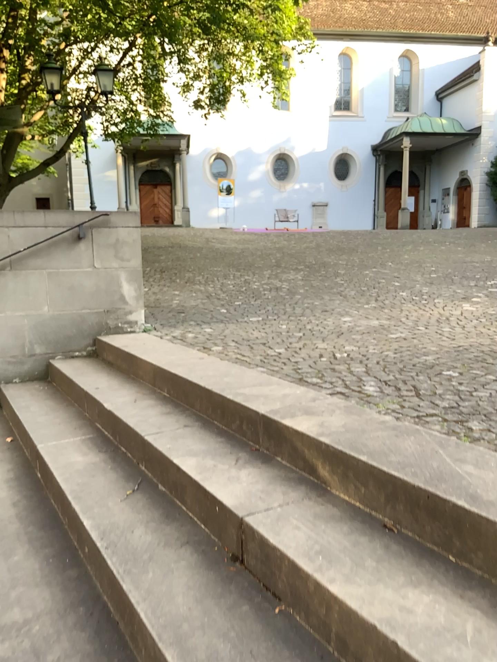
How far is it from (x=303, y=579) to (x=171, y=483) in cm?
79

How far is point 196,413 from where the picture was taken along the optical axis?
8.42 feet

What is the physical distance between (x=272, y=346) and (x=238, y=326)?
0.57m

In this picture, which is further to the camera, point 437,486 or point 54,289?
point 54,289

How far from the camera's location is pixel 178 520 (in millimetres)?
1837

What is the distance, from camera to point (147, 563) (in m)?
1.60

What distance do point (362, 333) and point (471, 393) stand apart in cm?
143

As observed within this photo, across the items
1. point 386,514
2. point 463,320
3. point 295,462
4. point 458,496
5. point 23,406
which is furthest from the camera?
point 463,320

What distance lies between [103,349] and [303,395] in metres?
1.73

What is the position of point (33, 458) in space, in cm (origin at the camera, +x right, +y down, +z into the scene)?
(-109, 68, 283)

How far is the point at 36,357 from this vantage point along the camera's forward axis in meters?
4.01

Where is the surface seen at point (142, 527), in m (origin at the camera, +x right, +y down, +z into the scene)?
(-0.34, 0.66, 1.79)

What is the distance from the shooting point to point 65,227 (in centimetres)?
402

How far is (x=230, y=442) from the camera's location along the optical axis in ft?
7.14

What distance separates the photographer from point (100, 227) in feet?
13.5

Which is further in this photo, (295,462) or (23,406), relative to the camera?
(23,406)

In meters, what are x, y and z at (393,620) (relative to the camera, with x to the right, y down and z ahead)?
(0.30, 0.61, 1.13)

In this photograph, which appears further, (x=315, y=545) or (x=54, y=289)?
(x=54, y=289)

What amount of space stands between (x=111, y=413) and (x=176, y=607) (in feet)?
4.45

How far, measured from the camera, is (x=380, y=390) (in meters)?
2.39

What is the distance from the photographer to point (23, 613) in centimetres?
160

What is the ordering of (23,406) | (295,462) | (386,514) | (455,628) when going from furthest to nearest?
(23,406) > (295,462) > (386,514) > (455,628)

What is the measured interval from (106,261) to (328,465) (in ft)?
9.33
